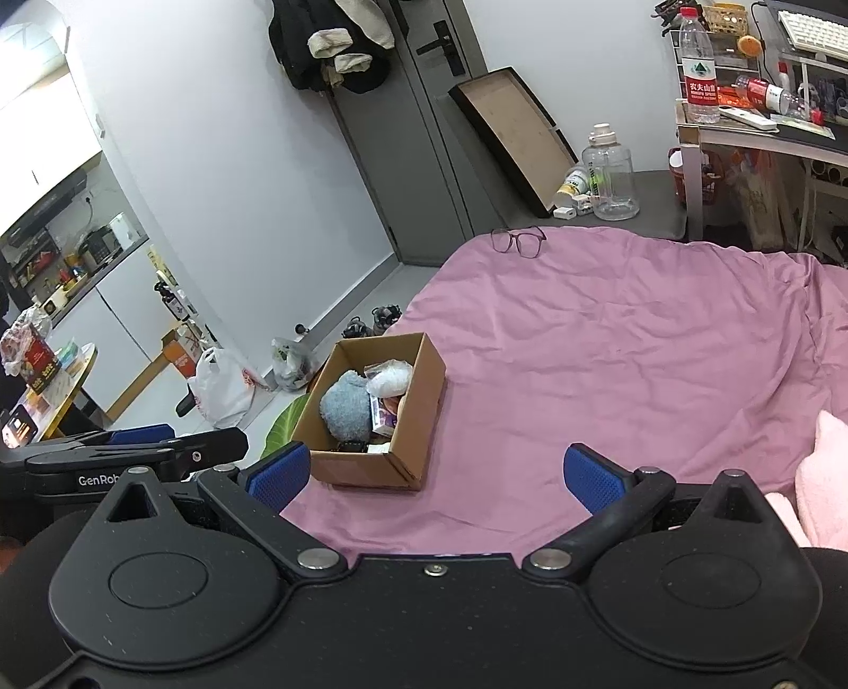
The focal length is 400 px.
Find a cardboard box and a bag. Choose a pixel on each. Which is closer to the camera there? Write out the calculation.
Cardboard box: pixel (402, 467), depth ≈ 45.1 cm
Bag: pixel (222, 386), depth ≈ 144.7 cm
Compare the depths: 45.1 < 144.7
Answer: cardboard box
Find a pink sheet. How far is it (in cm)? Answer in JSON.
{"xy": [690, 360], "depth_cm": 45.7}
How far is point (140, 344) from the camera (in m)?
2.04
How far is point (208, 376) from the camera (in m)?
1.41
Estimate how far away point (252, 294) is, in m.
1.46
